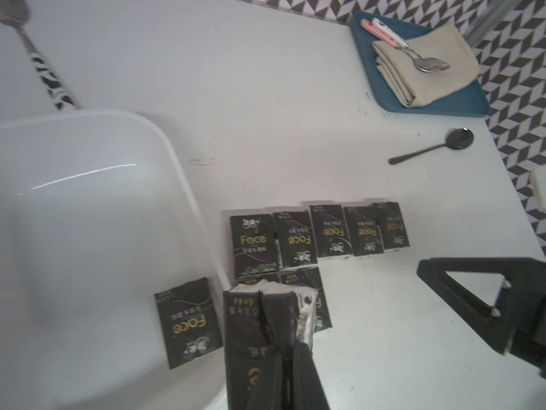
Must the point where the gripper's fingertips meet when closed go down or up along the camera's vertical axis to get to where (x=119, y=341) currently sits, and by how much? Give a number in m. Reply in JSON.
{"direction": "down", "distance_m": 0.061}

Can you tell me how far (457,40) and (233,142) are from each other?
57.7cm

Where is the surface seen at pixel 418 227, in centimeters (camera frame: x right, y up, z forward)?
(22.9, -3.4, 36.6)

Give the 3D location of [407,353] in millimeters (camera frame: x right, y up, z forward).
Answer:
(172, -178, 291)

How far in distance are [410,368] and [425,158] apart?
0.323 metres

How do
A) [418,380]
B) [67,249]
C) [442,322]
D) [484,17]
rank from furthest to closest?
[484,17] → [442,322] → [418,380] → [67,249]

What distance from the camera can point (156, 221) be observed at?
0.793 ft

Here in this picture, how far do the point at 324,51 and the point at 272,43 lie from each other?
10.4cm

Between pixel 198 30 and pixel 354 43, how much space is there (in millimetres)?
306

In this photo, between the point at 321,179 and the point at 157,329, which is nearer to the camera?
the point at 157,329

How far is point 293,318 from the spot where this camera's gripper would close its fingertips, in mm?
14

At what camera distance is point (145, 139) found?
230mm

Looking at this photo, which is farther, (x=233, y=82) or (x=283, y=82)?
(x=283, y=82)

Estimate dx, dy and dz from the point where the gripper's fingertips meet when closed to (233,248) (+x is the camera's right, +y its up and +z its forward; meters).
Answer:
(-0.041, 0.010, 0.149)

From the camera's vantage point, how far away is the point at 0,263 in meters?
0.189

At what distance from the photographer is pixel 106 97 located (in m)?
0.271

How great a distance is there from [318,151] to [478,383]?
1.214 ft

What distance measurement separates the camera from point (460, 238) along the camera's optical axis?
389 mm

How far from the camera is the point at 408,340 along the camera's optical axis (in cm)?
29.7

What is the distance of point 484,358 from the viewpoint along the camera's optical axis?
1.070 ft

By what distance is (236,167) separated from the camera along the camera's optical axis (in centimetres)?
29.7

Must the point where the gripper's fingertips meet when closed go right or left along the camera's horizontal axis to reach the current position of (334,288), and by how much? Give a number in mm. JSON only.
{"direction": "right", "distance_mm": 79}

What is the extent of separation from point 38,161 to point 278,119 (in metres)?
0.275

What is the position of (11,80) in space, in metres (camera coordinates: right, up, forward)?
(-0.278, 0.123, 0.242)

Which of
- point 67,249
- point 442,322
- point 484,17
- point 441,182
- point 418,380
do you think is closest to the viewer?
point 67,249

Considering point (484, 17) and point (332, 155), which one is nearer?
point (332, 155)

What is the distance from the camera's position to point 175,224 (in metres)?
0.246
